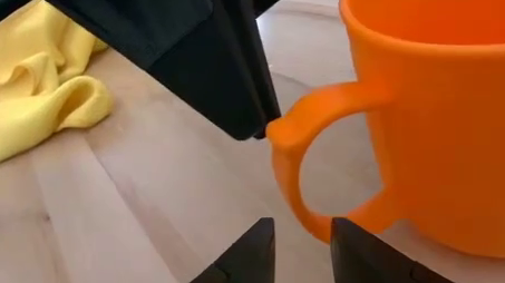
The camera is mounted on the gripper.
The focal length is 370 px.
> To hold on to the handle for as long as possible while panning, which way should the camera go, right or left?
right
> Which of the orange mug or the handle does not have the other one to its right, from the camera's view?
the orange mug
> To slip past the orange mug without contact, should the gripper travel along the left or right part of the frame?
left
> Looking at a transparency of this image from the side where it reads correctly, is the yellow cloth at pixel column 29, row 99 to the right or left?
left
